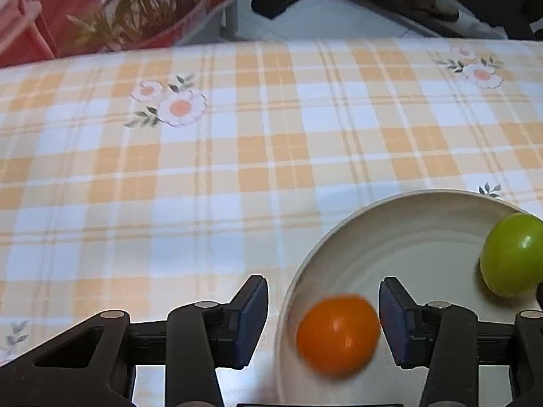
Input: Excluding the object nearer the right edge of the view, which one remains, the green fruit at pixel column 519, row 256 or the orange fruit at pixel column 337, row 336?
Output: the orange fruit
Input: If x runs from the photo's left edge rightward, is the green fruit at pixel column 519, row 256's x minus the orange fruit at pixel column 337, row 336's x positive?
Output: yes
